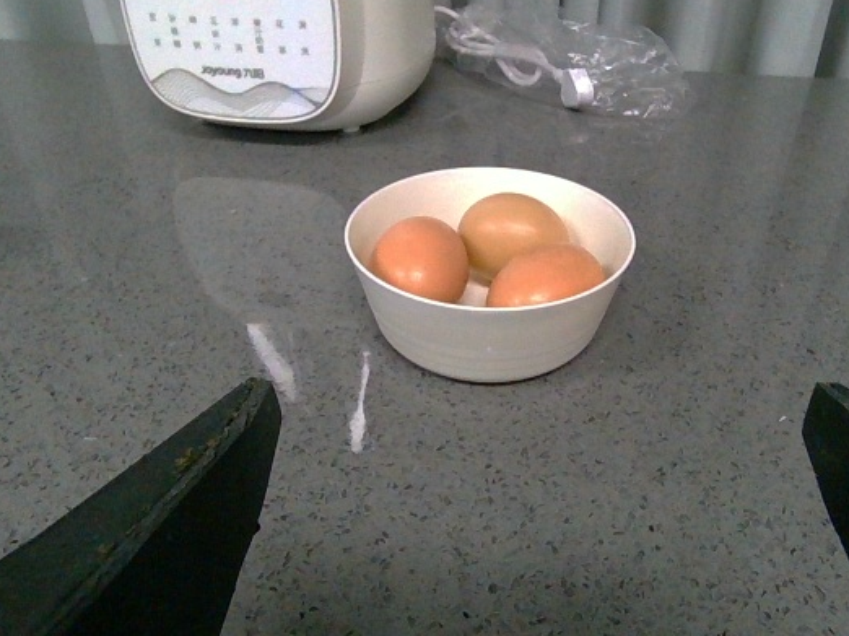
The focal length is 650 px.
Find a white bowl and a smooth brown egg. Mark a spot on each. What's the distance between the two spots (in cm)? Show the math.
White bowl: pixel (467, 342), depth: about 23.2 cm
Smooth brown egg: pixel (550, 274), depth: about 24.7 cm
Difference across the image: about 3.9 cm
Depth difference = 24.7 - 23.2 = 1.5 cm
Straight-line distance = sqrt(difference across the image^2 + depth difference^2) = sqrt(3.9^2 + 1.5^2) = 4.2 cm
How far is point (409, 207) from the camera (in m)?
0.300
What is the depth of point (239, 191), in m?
0.403
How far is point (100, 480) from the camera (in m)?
0.211
